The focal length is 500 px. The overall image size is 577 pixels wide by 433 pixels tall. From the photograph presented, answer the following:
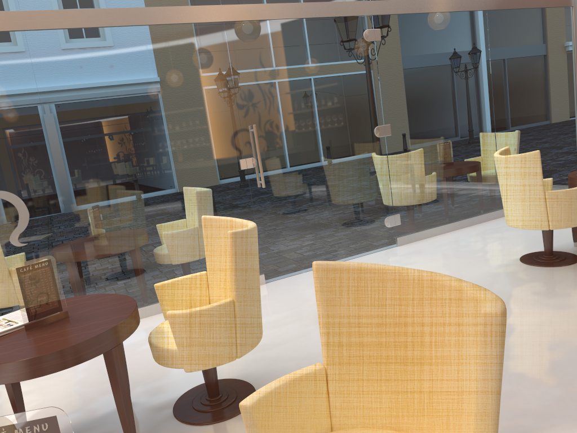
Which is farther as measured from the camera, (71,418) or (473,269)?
(473,269)

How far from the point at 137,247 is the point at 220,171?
101 cm

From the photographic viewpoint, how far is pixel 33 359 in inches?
82.7

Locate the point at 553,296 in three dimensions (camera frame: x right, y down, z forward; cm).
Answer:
(193, 58, 364)

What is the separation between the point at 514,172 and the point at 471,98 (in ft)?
6.74

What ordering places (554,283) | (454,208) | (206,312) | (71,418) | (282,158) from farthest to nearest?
(454,208) → (282,158) → (554,283) → (71,418) → (206,312)

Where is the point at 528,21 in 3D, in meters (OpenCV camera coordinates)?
(2.97, -2.42, 6.19)

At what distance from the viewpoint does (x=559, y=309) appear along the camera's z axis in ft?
11.2

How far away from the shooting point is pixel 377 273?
1.59 m

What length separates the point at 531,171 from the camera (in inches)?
159

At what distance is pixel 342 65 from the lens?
16.8 feet

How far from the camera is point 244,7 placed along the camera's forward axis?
4602 millimetres

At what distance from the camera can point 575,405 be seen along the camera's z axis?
235 cm

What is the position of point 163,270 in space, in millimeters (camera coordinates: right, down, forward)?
(-1127, 491, 4512)

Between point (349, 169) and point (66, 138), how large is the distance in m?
2.73

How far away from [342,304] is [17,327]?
1777mm

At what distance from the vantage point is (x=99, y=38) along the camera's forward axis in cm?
410

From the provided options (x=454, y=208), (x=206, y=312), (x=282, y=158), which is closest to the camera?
(x=206, y=312)

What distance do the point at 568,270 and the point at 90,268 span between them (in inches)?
157

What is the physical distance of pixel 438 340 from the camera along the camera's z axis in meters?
1.46

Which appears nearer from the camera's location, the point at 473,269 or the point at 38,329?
the point at 38,329

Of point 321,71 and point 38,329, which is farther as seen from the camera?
point 321,71

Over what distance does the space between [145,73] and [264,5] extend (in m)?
1.32
